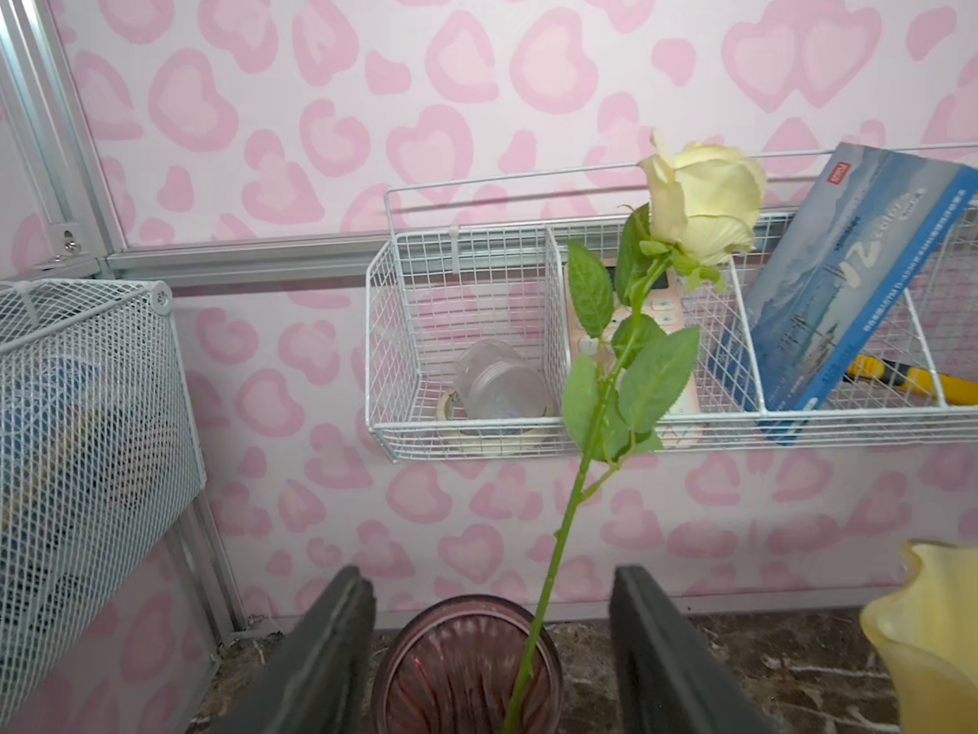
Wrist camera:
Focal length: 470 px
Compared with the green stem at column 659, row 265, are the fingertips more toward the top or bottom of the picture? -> bottom
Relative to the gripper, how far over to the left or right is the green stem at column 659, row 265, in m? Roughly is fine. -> 0.09 to the right
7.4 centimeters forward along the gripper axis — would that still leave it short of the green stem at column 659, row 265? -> yes
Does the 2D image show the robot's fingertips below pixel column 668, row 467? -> yes
